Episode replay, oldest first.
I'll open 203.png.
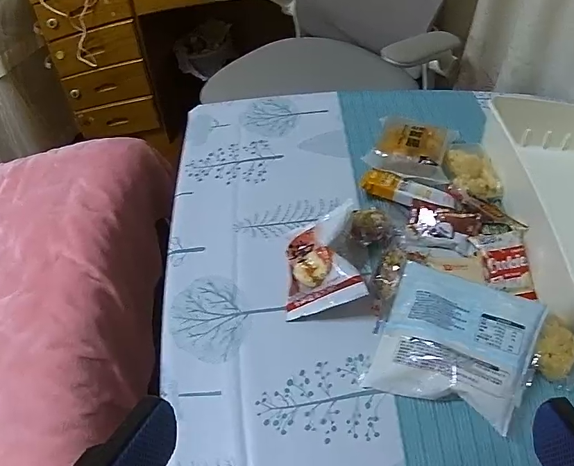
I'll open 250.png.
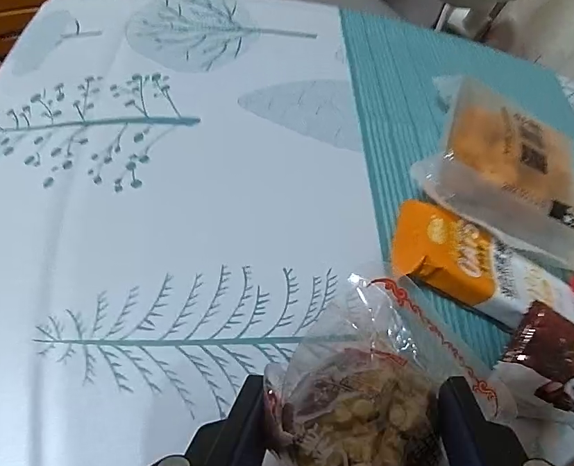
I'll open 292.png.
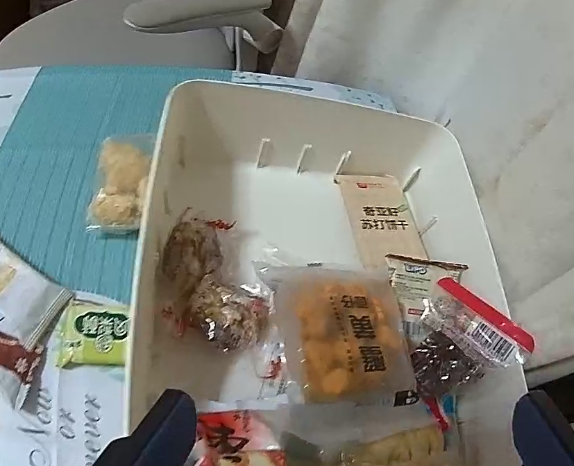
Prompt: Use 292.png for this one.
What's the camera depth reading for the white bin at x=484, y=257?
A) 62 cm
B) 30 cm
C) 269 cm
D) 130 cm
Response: B

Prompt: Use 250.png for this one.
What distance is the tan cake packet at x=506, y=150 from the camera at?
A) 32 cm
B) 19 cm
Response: B

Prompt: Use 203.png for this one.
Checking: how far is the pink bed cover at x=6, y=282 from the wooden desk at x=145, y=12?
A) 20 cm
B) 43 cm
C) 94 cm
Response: C

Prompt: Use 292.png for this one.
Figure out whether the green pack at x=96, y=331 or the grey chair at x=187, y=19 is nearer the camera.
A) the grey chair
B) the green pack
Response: B

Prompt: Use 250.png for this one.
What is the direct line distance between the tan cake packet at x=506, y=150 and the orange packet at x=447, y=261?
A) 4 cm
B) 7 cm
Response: B

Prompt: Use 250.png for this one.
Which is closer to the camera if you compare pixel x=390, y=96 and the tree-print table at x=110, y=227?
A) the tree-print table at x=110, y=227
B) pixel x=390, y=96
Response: A

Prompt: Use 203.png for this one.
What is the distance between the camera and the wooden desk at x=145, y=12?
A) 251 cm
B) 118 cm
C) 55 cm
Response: B

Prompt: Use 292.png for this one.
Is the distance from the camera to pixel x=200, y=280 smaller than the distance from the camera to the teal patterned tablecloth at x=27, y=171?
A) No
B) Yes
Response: B

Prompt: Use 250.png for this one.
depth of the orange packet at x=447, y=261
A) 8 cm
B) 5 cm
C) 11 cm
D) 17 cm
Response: D

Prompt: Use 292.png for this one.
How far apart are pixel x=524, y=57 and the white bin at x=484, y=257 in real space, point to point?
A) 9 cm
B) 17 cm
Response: B

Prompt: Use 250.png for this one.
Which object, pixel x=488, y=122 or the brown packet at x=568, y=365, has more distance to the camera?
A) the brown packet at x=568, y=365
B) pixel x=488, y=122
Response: B

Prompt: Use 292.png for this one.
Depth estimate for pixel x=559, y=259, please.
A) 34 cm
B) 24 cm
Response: B

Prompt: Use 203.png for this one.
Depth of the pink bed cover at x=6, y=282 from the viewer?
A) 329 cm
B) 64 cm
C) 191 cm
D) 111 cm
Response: B

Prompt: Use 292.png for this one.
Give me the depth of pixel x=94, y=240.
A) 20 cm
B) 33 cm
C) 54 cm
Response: B

